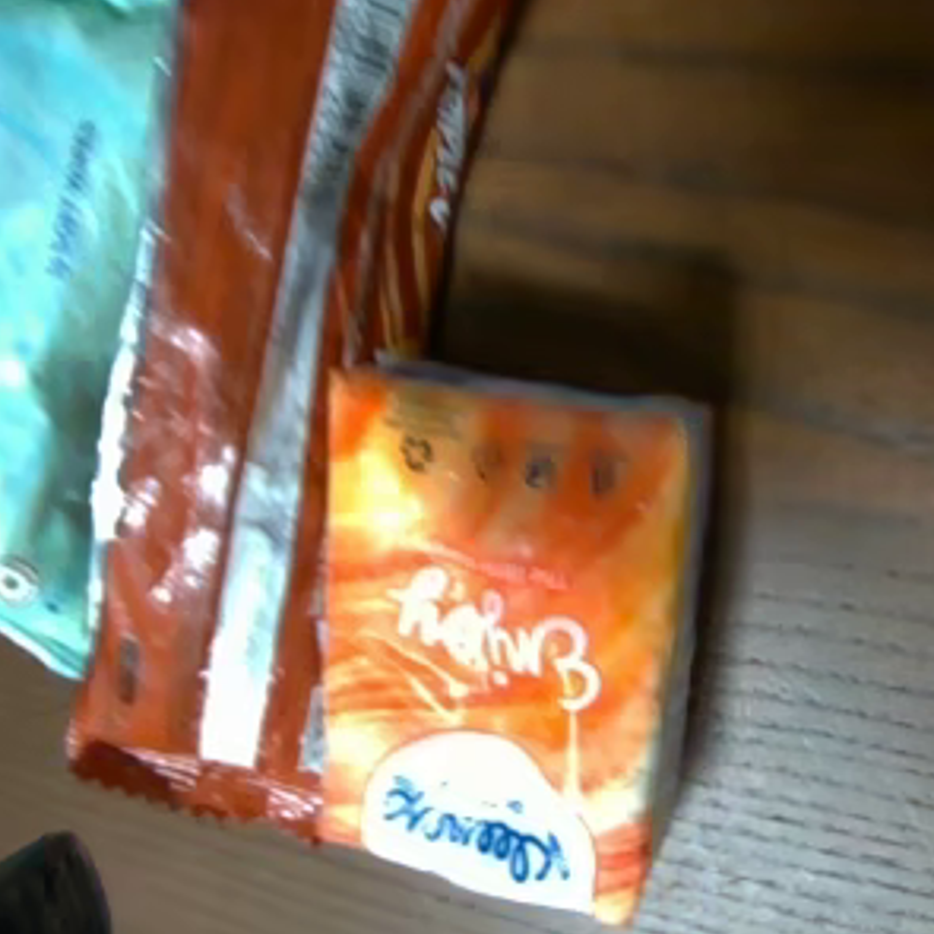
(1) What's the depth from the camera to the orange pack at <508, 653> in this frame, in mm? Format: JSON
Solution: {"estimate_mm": 137}
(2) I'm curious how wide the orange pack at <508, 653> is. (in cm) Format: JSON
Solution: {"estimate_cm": 5.3}
